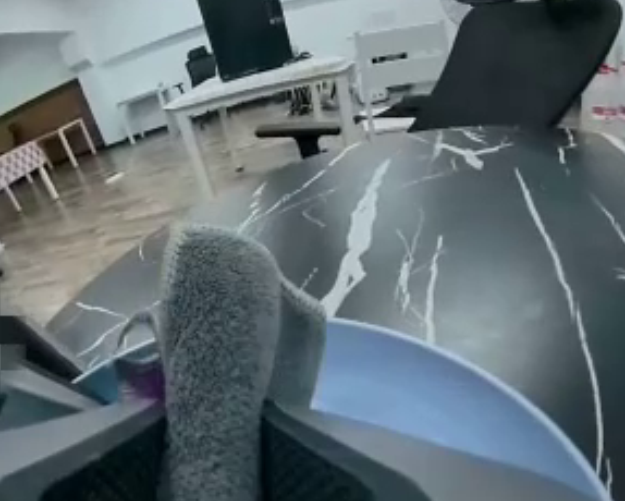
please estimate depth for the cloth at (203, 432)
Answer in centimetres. It's 8.5 cm away.
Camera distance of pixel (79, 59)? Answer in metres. I'd say 3.765 m.
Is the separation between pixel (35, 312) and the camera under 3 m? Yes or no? yes
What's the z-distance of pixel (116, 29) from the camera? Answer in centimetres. Pixel (116, 29) sits about 373.3 cm away.
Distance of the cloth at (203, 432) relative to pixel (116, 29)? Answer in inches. I get 225.2 in.
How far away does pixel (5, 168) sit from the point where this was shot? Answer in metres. It's about 2.283 m away.
